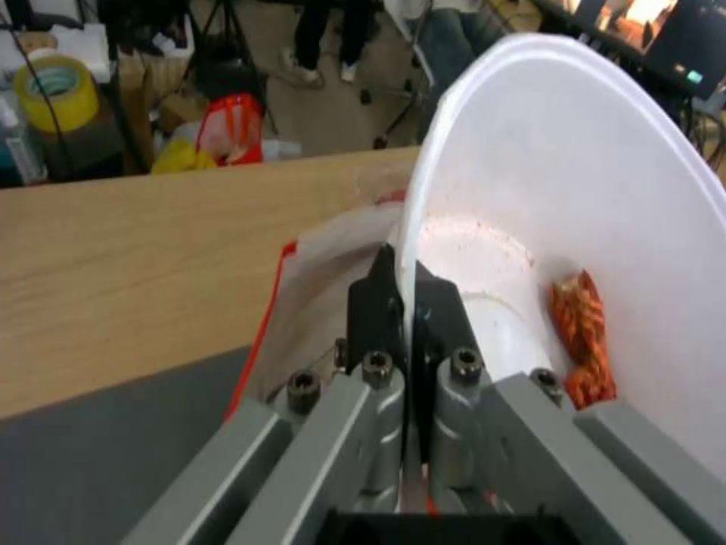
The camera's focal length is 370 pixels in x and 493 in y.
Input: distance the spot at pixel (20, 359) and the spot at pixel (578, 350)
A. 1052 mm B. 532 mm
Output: B
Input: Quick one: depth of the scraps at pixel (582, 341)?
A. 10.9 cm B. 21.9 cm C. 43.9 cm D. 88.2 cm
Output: B
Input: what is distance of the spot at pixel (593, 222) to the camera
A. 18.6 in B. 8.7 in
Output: B
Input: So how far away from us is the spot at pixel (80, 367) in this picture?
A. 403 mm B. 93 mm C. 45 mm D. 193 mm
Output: A
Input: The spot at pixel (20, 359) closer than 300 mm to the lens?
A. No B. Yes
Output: A
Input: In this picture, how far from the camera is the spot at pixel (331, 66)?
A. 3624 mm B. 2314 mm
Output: B
